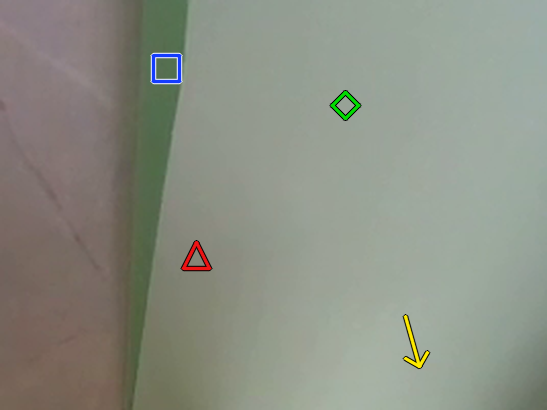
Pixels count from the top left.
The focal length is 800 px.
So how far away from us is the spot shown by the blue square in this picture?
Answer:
Close to 6.8 centimeters.
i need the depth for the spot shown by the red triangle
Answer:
Roughly 7.6 centimeters.
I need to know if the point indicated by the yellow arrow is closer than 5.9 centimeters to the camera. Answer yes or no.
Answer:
No
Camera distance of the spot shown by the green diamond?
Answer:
The depth is 8.3 centimeters.
